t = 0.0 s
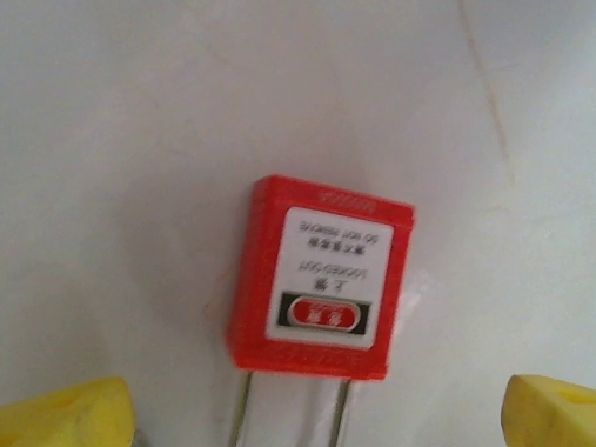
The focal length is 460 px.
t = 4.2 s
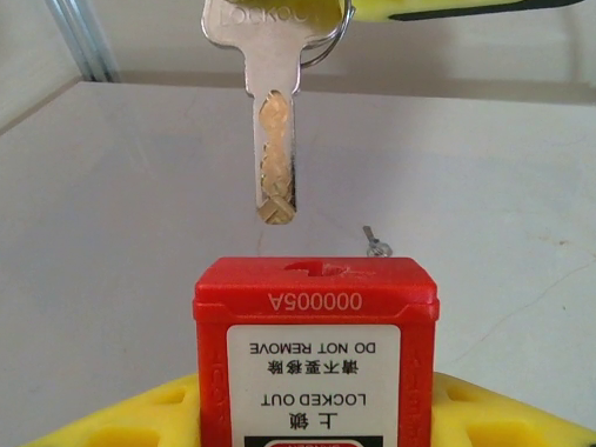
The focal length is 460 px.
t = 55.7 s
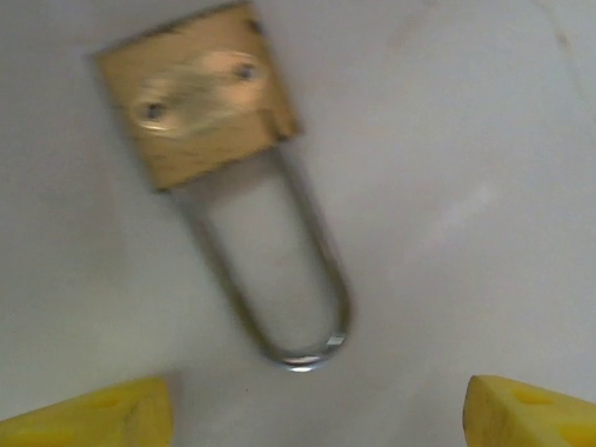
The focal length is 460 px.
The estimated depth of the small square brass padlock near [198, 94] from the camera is 8 centimeters.
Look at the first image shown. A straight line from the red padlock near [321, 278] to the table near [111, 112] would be 7 centimeters long.
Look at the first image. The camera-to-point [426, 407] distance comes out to 14 centimeters.
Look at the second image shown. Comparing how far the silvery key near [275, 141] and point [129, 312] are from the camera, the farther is point [129, 312].
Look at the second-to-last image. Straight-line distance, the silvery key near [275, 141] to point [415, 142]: 35 centimeters.
